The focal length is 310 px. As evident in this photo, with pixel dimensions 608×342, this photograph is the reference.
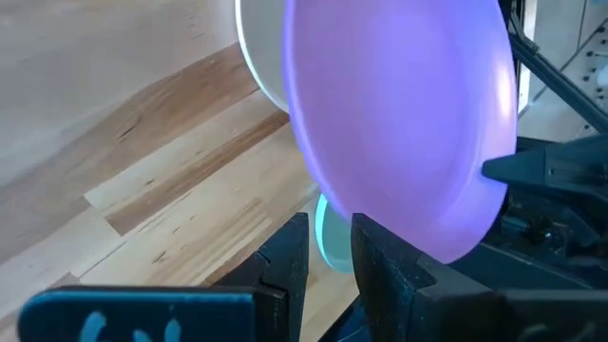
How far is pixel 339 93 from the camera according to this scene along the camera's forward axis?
0.165 m

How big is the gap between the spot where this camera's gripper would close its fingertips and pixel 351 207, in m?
0.044

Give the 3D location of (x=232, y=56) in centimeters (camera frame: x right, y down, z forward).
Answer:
(-6.2, -9.8, 25.6)

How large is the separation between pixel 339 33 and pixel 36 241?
237mm

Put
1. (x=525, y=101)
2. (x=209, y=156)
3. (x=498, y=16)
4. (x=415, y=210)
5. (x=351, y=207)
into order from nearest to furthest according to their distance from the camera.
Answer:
(x=351, y=207) < (x=415, y=210) < (x=498, y=16) < (x=209, y=156) < (x=525, y=101)

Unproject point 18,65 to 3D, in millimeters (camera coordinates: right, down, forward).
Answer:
(-168, -63, 178)

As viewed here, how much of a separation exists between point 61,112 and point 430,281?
0.234m

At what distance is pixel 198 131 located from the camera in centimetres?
25.5

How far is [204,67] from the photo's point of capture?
0.244 m

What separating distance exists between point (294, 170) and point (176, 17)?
0.176 metres

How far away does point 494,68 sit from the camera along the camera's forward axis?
22.1cm

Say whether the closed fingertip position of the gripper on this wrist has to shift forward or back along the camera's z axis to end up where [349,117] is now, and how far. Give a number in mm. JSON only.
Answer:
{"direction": "forward", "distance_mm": 60}

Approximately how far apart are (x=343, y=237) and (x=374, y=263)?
344 millimetres

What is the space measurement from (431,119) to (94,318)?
0.703ft

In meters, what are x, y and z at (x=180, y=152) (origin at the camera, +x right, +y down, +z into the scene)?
(-0.102, -0.017, 0.251)

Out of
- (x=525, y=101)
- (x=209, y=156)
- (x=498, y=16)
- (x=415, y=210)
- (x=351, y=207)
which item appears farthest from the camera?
(x=525, y=101)

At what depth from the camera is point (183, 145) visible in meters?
0.250

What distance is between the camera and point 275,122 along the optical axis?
302 millimetres

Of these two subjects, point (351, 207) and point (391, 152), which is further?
point (391, 152)

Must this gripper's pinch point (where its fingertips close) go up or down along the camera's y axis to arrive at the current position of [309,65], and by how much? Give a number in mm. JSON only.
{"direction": "up", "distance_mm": 71}

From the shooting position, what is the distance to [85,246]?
22.5cm

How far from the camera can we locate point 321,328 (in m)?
0.444

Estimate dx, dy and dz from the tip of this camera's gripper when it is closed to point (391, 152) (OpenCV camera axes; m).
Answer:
(0.043, -0.032, 0.080)

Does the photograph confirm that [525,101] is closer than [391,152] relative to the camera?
No

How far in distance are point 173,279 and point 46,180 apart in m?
0.130

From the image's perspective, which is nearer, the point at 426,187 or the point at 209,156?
the point at 426,187

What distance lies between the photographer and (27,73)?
181 mm
